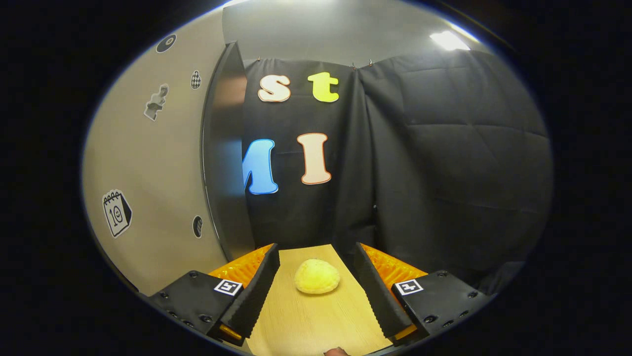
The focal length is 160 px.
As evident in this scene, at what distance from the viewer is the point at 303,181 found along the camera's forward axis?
801 millimetres

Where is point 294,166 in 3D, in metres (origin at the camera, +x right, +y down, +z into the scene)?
(-0.115, -0.084, 0.782)

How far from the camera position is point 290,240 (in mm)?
807

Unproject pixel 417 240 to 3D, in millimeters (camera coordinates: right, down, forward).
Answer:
(532, 350, 664)

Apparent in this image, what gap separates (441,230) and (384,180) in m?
0.44

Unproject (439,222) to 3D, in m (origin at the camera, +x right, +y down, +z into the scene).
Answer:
(0.608, 0.227, 0.588)

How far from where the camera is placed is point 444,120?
1.764 ft

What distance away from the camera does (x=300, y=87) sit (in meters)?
0.77

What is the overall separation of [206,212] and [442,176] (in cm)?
88.5

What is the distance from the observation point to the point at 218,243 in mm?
283

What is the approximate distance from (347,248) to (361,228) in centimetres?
17.4

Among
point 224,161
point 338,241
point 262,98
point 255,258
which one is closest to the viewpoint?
point 255,258

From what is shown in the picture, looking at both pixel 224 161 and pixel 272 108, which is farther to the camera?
pixel 272 108

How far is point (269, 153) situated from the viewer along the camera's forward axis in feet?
2.40

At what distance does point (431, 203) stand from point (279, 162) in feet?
2.61

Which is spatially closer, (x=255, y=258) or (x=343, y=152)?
(x=255, y=258)

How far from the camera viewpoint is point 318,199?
831mm

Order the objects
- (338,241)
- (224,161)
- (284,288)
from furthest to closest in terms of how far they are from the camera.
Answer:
(338,241)
(284,288)
(224,161)

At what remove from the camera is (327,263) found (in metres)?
0.53

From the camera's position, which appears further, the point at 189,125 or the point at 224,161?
the point at 224,161

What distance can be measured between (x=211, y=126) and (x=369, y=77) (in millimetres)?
1011

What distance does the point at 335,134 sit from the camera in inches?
32.99

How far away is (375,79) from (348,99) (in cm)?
24.9
